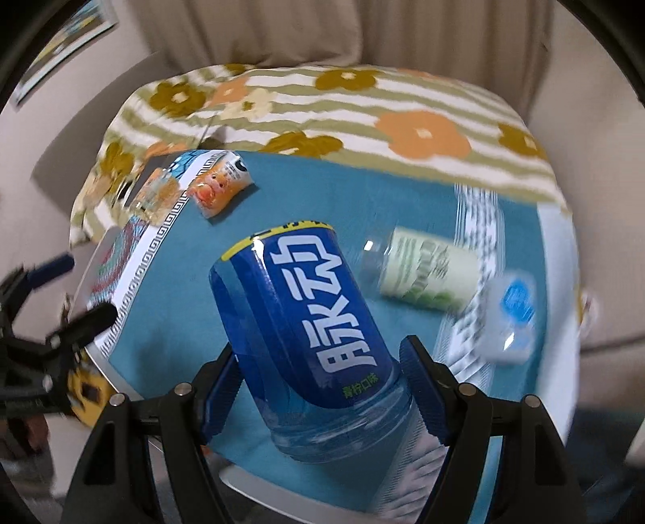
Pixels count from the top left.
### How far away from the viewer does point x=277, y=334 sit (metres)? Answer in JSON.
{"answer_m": 0.081}

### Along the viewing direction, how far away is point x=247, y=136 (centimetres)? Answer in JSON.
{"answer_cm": 70.4}

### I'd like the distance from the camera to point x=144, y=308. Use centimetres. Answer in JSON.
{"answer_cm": 27.7}

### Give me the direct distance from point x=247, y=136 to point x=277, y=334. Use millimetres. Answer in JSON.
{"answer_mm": 820}

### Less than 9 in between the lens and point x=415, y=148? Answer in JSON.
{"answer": false}

